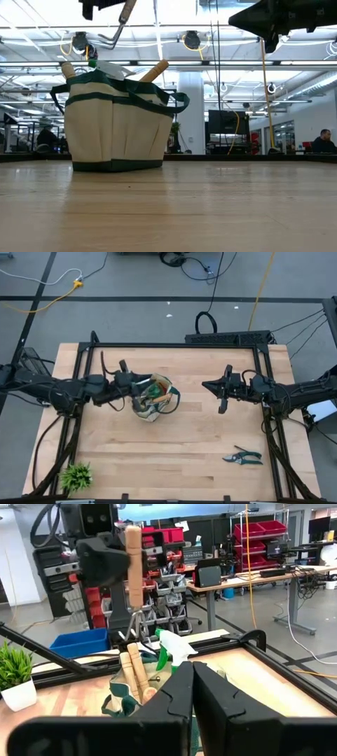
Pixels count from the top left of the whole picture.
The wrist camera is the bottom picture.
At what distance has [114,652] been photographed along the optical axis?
30.91 inches

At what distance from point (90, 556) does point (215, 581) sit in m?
2.095

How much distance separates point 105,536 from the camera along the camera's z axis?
0.318 metres

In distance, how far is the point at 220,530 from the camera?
4851mm

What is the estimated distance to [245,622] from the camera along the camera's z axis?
3467 mm

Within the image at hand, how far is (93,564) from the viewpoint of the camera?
0.921 feet

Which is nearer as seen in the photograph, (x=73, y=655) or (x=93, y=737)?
(x=93, y=737)

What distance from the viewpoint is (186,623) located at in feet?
8.024

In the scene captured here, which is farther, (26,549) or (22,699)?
(26,549)

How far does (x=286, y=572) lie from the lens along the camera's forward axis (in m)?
2.504

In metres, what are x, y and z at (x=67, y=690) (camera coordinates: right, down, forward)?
(-0.280, 0.166, 0.621)

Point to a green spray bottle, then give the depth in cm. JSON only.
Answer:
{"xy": [174, 648], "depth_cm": 35.4}

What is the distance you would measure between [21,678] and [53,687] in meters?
0.126

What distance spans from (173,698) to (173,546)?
220.9cm

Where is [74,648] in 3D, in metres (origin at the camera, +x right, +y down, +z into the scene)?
(-0.909, 0.174, 2.188)

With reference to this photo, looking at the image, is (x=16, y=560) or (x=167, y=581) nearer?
(x=167, y=581)

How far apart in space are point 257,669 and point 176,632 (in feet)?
5.984

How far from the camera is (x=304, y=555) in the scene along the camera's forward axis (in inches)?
184.68
